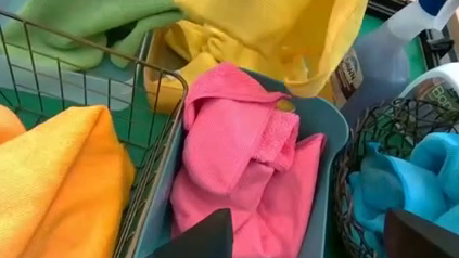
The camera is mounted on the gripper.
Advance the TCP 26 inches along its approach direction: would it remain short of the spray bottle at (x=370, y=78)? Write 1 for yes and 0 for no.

0

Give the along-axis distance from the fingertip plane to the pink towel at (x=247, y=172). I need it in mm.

248

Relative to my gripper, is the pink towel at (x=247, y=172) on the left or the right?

left

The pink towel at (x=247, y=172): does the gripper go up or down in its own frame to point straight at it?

down

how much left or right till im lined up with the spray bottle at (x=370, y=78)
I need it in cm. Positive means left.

-12

